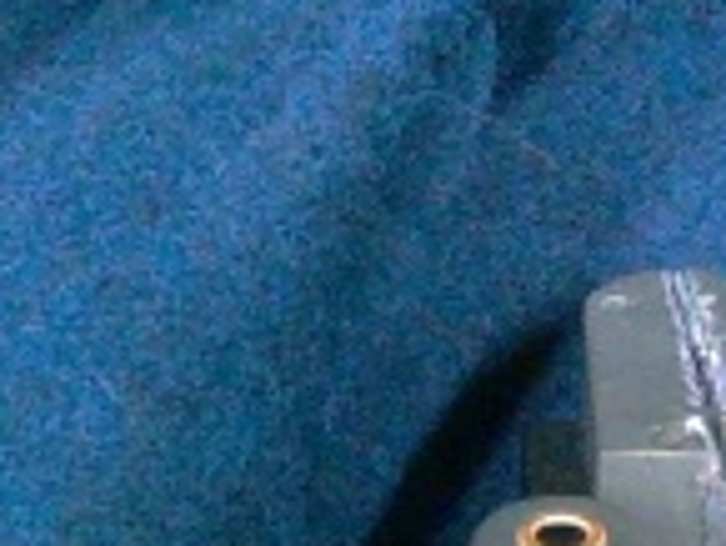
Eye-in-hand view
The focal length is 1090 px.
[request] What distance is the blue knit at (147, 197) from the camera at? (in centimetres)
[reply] 10.2 cm.
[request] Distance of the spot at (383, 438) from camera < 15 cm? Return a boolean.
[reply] True
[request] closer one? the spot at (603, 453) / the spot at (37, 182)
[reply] The spot at (603, 453).
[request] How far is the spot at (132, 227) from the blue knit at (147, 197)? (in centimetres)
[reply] 0.3 cm.
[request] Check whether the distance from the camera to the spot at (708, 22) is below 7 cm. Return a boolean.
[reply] False
